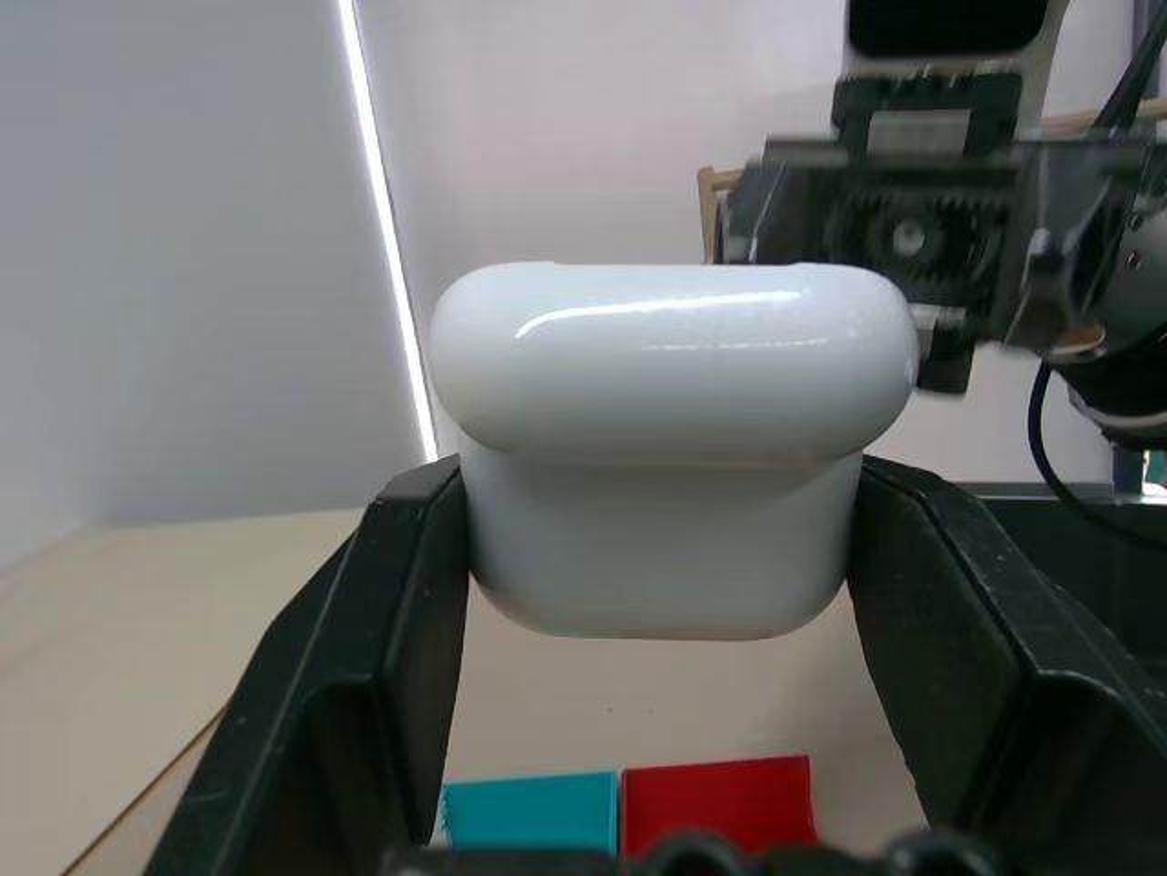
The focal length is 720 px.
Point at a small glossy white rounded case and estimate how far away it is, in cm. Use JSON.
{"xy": [670, 424], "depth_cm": 7.4}
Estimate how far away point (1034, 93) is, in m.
0.145
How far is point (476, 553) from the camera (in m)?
0.094
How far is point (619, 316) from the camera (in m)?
0.073
